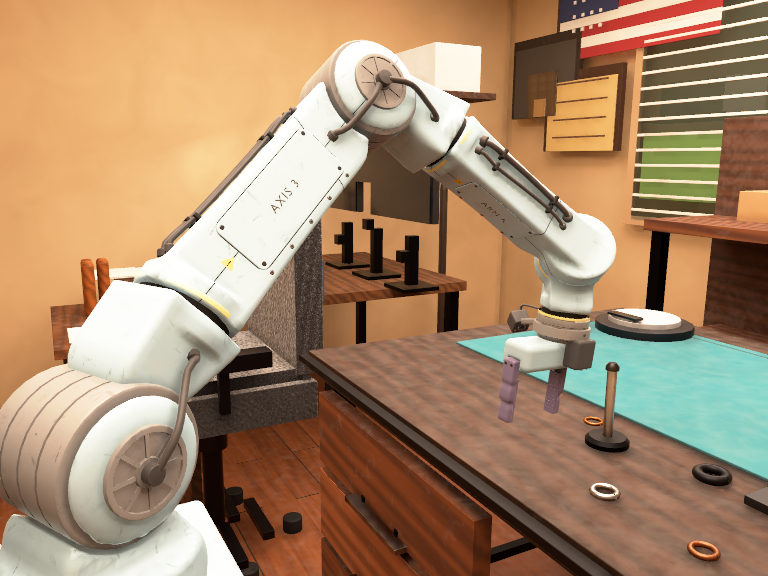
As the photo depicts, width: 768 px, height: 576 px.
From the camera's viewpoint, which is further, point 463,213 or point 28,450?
point 463,213

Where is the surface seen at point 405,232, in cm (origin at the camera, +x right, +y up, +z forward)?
(14.7, 38.0, 443.5)

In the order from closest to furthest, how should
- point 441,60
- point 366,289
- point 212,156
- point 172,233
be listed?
point 172,233, point 366,289, point 441,60, point 212,156

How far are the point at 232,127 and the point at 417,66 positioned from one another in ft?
3.998

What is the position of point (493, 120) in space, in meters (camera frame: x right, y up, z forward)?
(0.779, 1.191, 4.609)

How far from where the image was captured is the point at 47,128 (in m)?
3.342

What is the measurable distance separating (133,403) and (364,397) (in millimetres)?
914

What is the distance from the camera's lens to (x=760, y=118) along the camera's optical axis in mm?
2584

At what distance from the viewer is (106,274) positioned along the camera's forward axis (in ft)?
8.860

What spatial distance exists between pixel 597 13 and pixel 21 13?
3069 millimetres

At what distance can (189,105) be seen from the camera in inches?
143.46

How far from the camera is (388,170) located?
2.803m

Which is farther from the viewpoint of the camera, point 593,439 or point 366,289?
point 366,289

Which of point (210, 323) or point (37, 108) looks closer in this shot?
point (210, 323)

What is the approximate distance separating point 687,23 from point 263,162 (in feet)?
10.954

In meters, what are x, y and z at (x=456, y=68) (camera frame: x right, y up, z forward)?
(0.345, 1.044, 3.084)

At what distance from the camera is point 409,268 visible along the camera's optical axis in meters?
2.817

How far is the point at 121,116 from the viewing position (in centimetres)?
349.3

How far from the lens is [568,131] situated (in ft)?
13.106

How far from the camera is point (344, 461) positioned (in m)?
1.407

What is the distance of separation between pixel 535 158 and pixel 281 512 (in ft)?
9.787

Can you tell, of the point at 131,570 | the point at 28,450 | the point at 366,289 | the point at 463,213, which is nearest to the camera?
the point at 28,450

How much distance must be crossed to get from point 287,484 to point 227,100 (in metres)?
2.224
